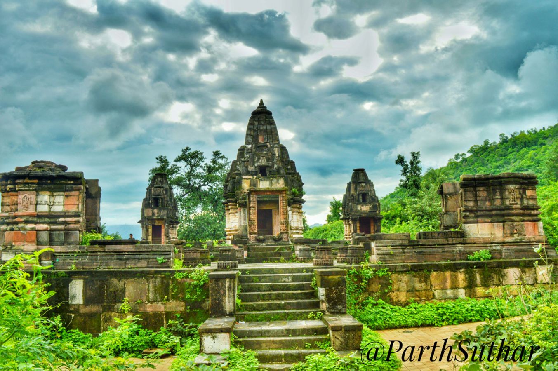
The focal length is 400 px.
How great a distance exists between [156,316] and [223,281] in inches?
92.7

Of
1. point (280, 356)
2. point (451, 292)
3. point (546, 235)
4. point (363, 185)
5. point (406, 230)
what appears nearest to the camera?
point (280, 356)

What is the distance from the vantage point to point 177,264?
398 inches

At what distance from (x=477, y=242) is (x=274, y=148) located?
13.1m

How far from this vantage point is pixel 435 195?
26.1 m

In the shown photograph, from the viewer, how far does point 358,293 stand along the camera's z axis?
9.30 m

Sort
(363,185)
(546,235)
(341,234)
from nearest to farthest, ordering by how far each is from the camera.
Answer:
(546,235) → (363,185) → (341,234)

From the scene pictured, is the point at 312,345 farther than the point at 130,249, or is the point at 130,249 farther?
the point at 130,249

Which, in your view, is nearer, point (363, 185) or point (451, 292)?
point (451, 292)

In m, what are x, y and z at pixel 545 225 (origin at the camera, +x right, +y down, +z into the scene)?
(9.32, 1.39, 13.84)

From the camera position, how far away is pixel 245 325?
7.46m

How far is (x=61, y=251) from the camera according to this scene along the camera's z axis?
10.4m

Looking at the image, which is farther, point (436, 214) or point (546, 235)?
point (436, 214)

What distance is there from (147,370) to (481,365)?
5562 mm

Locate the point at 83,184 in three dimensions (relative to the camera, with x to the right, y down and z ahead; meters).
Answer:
(-5.42, -0.02, 10.98)

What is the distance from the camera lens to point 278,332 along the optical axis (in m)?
7.15

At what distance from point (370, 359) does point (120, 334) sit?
3772mm

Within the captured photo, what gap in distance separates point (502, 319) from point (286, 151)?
18.6m

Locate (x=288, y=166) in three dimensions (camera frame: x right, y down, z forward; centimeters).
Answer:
(52, -107, 2262)

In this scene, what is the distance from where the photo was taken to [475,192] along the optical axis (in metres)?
11.2

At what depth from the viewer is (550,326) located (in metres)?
4.50

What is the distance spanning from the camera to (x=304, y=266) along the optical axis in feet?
33.0

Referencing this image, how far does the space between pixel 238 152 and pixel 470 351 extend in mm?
20178
